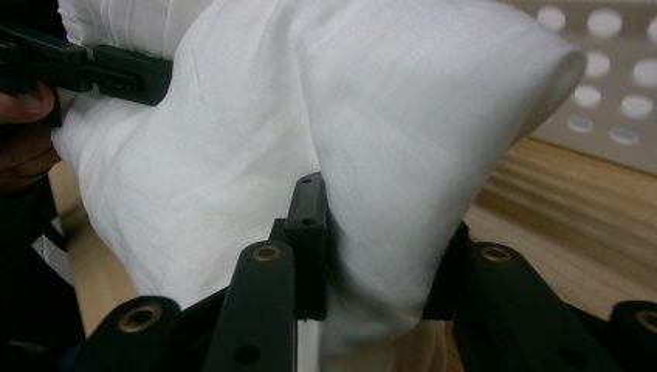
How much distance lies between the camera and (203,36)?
0.463ft

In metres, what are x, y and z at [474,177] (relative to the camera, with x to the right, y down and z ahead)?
(0.029, -0.002, 0.067)

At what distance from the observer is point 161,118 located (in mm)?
163

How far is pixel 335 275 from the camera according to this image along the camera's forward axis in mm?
87

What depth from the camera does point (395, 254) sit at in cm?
7.6

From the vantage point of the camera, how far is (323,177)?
0.320 feet

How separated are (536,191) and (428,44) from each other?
0.117 metres

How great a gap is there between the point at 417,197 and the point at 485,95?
0.024 metres

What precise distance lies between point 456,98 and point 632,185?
127 millimetres

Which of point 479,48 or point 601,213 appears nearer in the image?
point 479,48

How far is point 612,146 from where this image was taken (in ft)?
0.448

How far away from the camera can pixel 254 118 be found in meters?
0.121

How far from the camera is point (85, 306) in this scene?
23.5 cm

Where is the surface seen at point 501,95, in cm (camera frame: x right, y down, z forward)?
(3.1, -1.6, 6.0)

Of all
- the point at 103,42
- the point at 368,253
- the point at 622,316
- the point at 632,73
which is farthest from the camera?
the point at 103,42

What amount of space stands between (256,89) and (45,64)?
12.4 centimetres

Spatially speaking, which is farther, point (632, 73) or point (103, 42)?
point (103, 42)

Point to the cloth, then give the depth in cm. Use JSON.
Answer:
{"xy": [388, 192], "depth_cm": 7.5}
